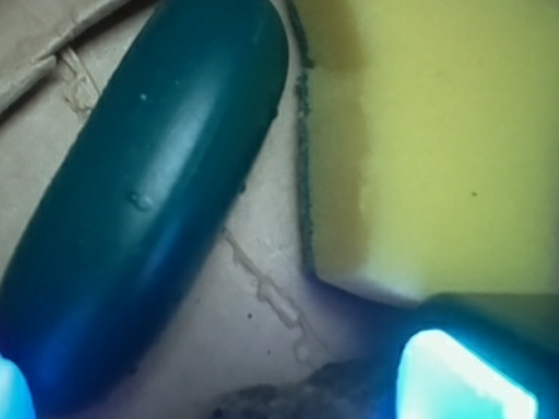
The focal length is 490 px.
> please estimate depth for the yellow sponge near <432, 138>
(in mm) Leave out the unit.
66
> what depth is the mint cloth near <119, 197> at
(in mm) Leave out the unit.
Can't see any mint cloth.
